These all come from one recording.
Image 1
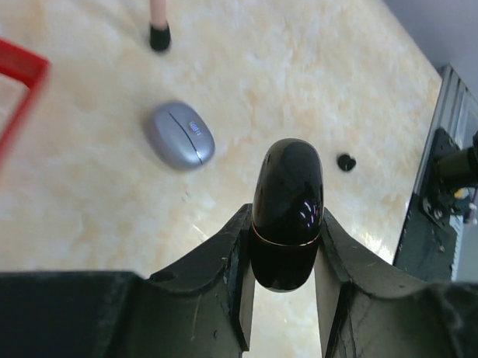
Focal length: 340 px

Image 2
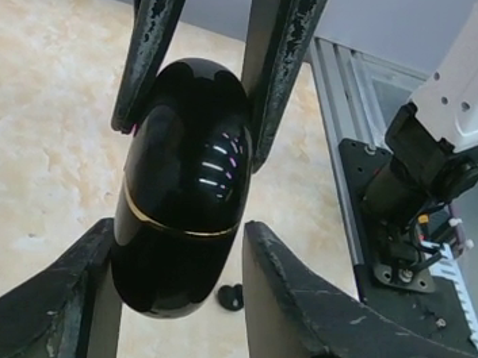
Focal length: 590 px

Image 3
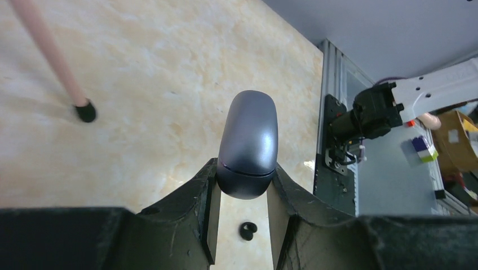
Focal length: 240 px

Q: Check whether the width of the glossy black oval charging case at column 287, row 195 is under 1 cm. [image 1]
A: no
